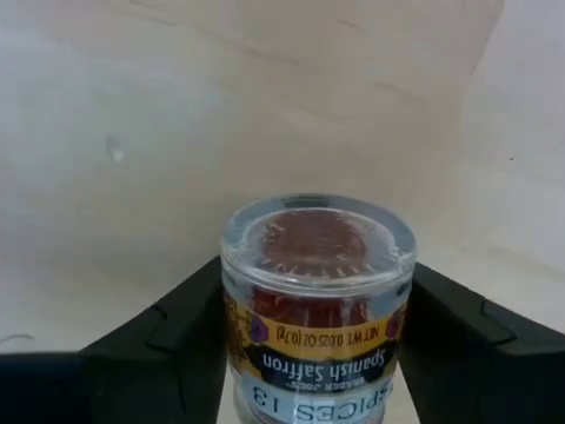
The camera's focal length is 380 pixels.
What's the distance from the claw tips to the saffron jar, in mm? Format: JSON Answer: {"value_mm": 41}
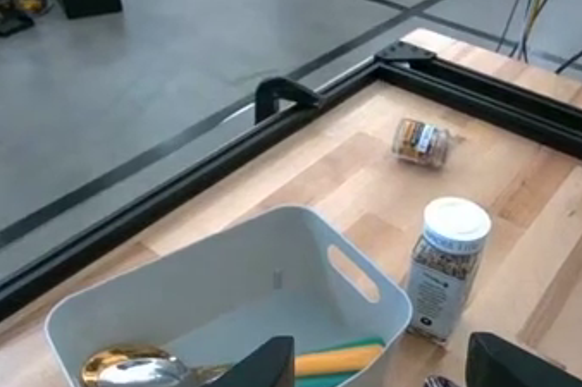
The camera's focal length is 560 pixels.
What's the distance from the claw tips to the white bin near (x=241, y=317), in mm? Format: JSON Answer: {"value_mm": 335}
